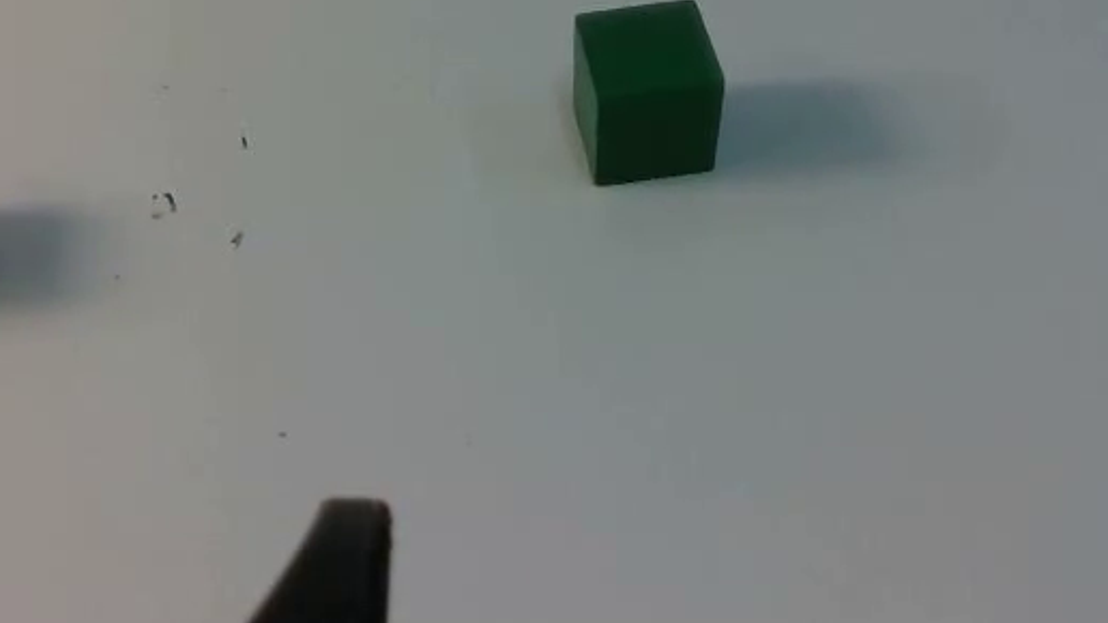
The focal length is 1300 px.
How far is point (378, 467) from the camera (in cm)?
44.7
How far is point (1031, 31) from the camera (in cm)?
56.4
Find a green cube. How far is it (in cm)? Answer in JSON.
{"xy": [647, 71], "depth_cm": 49.4}
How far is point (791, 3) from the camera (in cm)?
58.7
